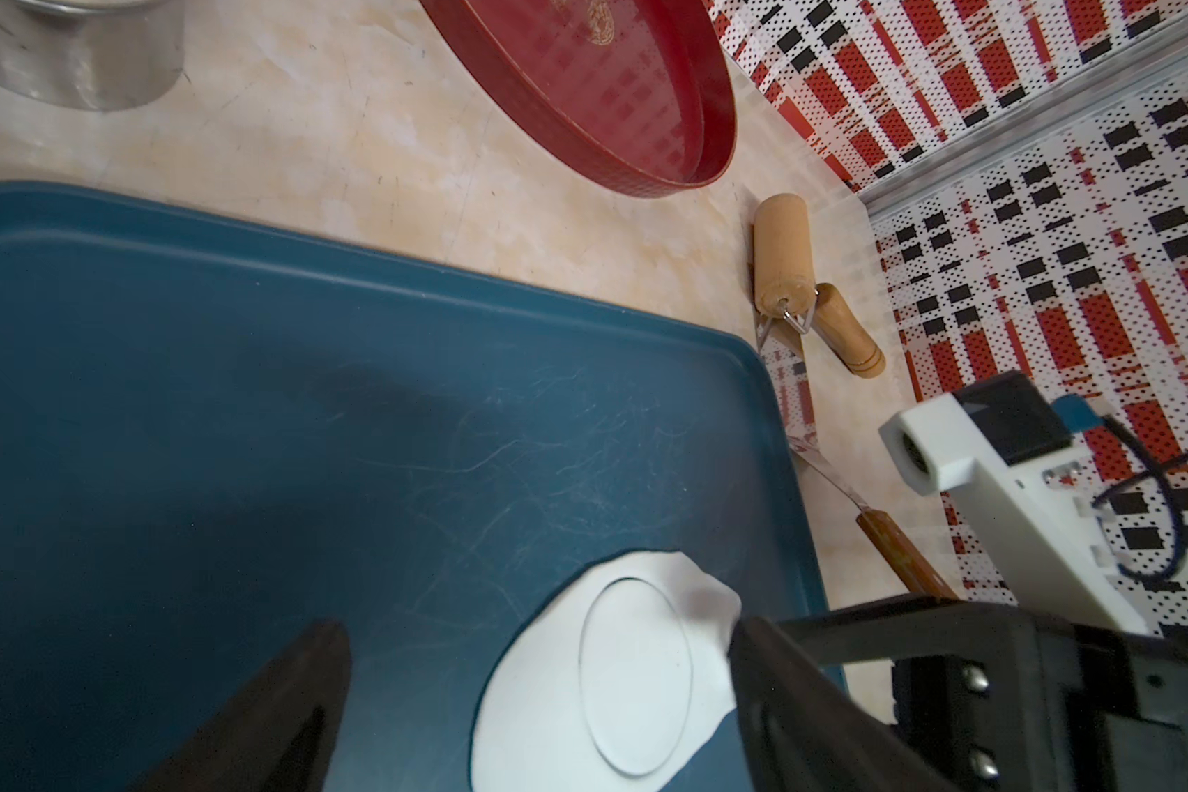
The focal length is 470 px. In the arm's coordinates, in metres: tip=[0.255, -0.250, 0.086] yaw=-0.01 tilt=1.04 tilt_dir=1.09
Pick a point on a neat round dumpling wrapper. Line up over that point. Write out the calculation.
Neat round dumpling wrapper: at (635, 678)
Going straight down, the gripper lands at: (404, 628)
Gap right in the image ≈ 0.097 m
Gap up in the image ≈ -0.020 m
Image right, in the arm's axes = (cos(yaw), sin(yaw)) = (cos(-0.01), sin(-0.01)) = (1.000, -0.010)
Image up, in the arm's axes = (-sin(yaw), cos(yaw)) = (0.010, 1.000)
Move = gap right × image right + gap up × image up = 0.097 × (1.000, -0.010) + (-0.020) × (0.010, 1.000) = (0.097, -0.021) m
Goal = tip + move = (0.255, -0.250) + (0.097, -0.021) = (0.352, -0.271) m
Distance to move = √(0.097² + (-0.021)²) = 0.099 m
Lined up before the move (within 0.02 m)? 0.099 ≥ 0.02, so no
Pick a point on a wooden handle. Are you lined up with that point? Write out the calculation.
Wooden handle: at (901, 553)
Going straight down, the gripper lands at: (404, 628)
Gap right in the image ≈ 0.279 m
Gap up in the image ≈ 0.029 m
Image right, in the arm's axes = (cos(yaw), sin(yaw)) = (cos(-0.01), sin(-0.01)) = (1.000, -0.010)
Image up, in the arm's axes = (-sin(yaw), cos(yaw)) = (0.010, 1.000)
Move = gap right × image right + gap up × image up = 0.279 × (1.000, -0.010) + 0.029 × (0.010, 1.000) = (0.279, 0.026) m
Goal = tip + move = (0.255, -0.250) + (0.279, 0.026) = (0.534, -0.224) m
Distance to move = √(0.279² + 0.026²) = 0.280 m
Lined up (within 0.02 m)? 0.280 ≥ 0.02, so no
